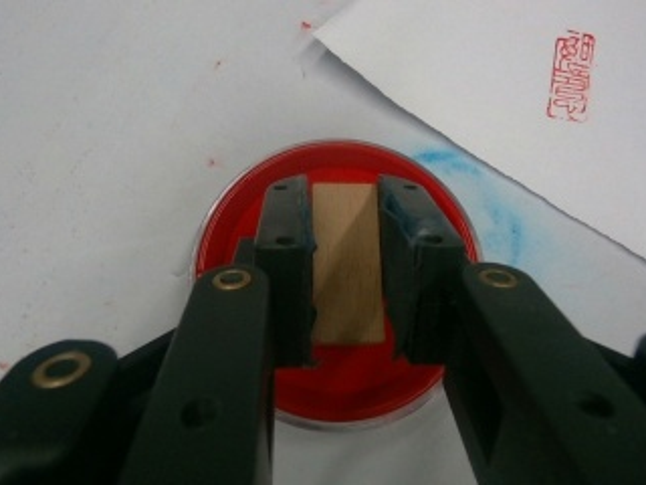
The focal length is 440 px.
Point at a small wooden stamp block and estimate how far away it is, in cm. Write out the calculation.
Location: (346, 265)
Edges: (347, 184), (349, 344)
Span in the image = √((349 - 347)² + (344 - 184)²) = 160 px
Physical span ≈ 3.6 cm
Distance from the camera = focal length · physical span / span in the image = 440 · 3.6 / 160 = 9.9 cm
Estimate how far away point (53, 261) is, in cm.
13.2
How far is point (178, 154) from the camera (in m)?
0.140
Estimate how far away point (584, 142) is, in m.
0.140
